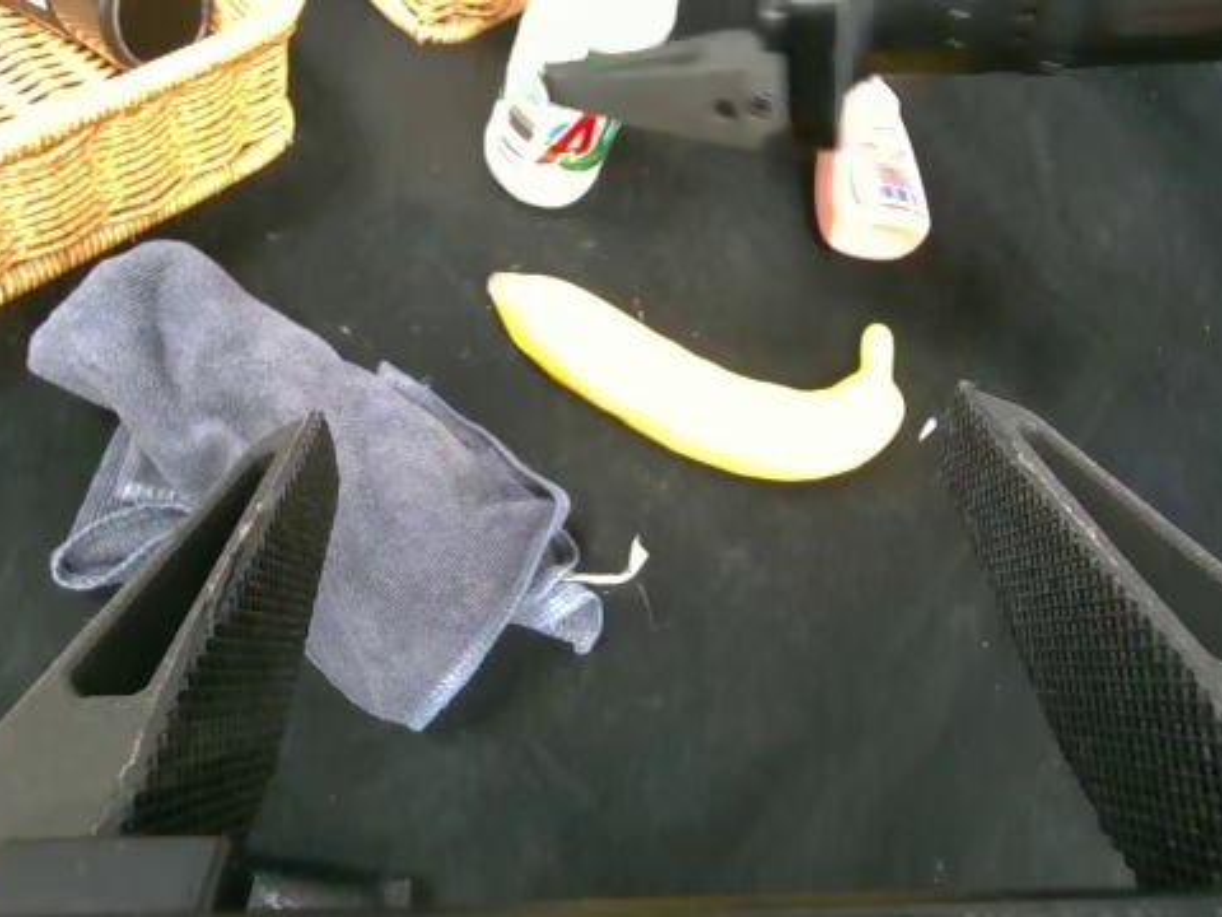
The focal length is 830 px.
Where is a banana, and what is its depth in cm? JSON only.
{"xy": [767, 431], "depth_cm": 31.5}
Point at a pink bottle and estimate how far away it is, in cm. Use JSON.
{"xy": [869, 179], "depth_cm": 38.9}
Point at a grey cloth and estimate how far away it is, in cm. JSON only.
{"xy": [161, 342], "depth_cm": 24.9}
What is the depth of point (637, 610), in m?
0.302
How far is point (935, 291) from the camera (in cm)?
41.5
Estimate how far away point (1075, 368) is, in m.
0.425
